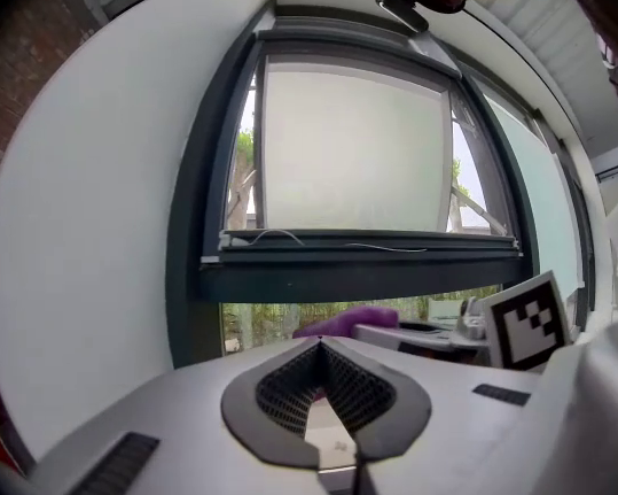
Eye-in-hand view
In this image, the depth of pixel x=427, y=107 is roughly 51cm.
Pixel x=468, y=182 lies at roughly 50cm from the camera.
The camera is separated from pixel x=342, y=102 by 51cm.
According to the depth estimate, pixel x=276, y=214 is 60cm from the camera.
